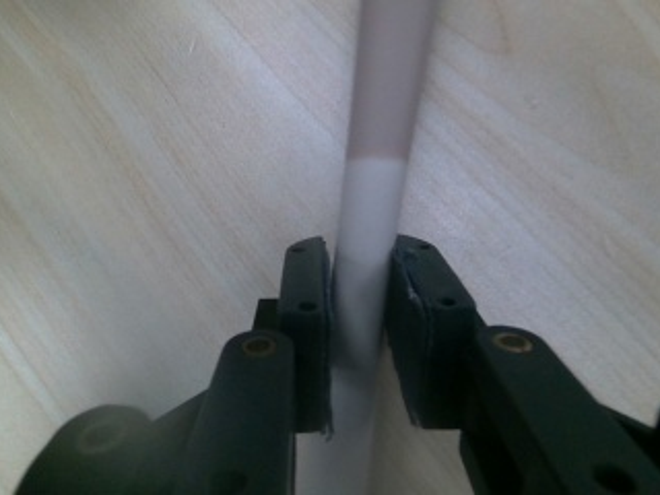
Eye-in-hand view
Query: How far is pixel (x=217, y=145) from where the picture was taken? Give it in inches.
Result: 4.8
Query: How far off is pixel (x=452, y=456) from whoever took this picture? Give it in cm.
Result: 10.9
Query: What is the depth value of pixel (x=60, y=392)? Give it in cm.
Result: 12.0
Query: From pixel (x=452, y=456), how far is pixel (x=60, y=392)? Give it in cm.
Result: 10.5
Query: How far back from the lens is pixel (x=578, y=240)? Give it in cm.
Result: 11.1
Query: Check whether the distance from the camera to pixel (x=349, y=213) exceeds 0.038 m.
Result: yes
